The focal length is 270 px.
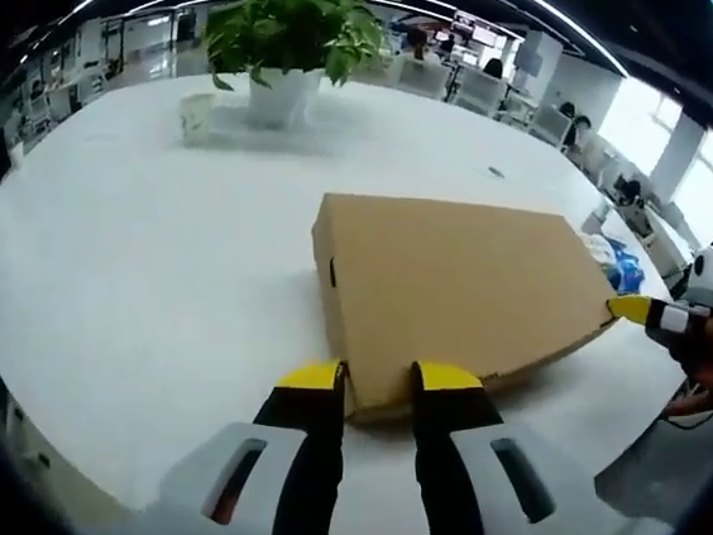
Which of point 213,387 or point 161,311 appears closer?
point 213,387

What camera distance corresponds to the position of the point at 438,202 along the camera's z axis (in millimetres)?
195

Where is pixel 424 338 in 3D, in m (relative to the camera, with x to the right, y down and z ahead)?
(0.034, 0.037, 0.132)

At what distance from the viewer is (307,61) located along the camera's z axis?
0.349 metres

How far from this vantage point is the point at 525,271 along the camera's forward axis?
173 millimetres

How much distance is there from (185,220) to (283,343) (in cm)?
19.7

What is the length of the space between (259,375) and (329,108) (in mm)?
616

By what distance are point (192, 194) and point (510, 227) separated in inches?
14.67

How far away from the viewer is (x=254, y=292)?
235mm

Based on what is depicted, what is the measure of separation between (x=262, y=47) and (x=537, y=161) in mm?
850

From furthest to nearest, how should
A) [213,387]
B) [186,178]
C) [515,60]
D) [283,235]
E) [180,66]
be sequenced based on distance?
[180,66] > [515,60] > [186,178] > [283,235] > [213,387]

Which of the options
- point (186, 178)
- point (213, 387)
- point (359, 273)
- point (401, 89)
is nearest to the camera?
point (359, 273)

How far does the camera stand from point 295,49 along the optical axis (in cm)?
32.1

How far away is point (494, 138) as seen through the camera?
0.707 meters

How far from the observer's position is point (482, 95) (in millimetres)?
2069

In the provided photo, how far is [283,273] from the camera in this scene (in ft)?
0.834

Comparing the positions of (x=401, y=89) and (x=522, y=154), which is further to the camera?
(x=401, y=89)

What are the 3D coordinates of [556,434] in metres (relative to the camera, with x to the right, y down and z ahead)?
(0.198, 0.177, 0.175)

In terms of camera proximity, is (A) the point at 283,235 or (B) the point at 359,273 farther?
(A) the point at 283,235

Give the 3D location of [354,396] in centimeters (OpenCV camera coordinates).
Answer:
(-0.1, 5.9, 11.2)

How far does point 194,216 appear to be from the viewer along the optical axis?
0.914ft

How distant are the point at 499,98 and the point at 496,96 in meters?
0.047

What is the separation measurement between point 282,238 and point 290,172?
135mm
